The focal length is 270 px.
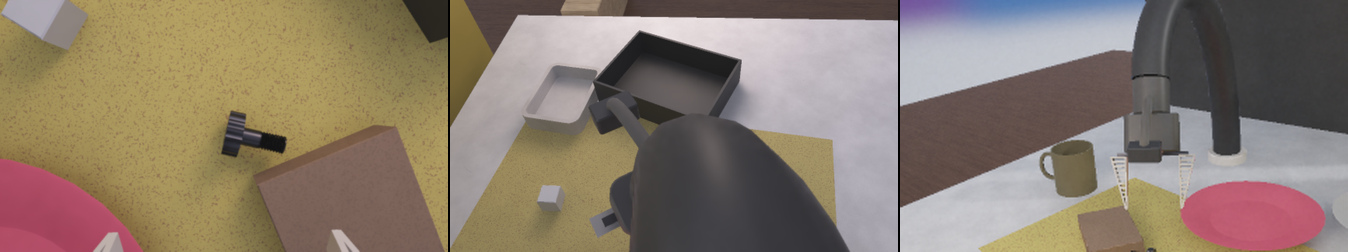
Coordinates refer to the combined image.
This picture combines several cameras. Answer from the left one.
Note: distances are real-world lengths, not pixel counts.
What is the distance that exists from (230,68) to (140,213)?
119 millimetres

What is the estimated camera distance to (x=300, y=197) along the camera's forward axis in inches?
6.37

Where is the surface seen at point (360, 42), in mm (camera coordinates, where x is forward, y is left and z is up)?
(182, -93, 57)

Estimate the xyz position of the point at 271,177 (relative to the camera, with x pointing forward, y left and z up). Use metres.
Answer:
(0.164, -0.029, -0.032)

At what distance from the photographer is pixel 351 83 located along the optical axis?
0.602 ft

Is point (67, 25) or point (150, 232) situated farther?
point (150, 232)

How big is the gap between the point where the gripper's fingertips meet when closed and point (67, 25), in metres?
0.159

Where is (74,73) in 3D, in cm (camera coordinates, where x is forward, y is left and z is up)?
(18.3, 10.3, 3.6)

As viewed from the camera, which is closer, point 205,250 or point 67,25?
point 67,25

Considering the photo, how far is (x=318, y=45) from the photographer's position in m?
0.182

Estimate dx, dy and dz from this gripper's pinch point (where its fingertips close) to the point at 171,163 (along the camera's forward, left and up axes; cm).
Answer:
(7.8, 3.7, 2.0)

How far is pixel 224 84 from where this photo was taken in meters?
0.184

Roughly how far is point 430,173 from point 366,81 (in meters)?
0.080

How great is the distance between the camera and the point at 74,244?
18.2 centimetres

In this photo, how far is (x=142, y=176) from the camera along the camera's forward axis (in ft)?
0.615

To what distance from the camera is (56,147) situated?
0.186 metres

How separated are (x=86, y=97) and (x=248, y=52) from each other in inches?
4.57

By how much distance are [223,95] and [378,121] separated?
10.9cm

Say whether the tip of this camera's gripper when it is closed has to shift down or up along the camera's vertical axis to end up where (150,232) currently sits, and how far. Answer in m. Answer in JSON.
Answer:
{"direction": "down", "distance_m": 0.029}

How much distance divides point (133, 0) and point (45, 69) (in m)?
0.077

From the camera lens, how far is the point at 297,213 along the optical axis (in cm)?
16.2

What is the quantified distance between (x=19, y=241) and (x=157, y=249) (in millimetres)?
95

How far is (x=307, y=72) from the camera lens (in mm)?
183

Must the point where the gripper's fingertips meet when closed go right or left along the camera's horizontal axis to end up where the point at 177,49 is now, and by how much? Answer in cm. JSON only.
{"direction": "left", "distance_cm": 3.2}
